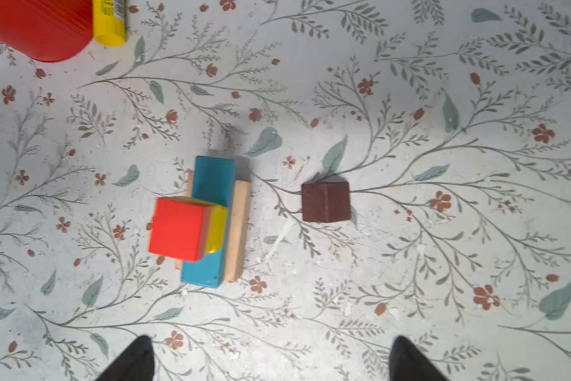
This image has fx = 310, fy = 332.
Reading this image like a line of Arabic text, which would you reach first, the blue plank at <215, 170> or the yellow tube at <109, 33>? the blue plank
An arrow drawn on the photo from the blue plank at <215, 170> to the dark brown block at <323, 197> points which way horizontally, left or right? right
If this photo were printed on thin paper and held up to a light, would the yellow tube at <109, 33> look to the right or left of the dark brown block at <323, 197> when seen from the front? left
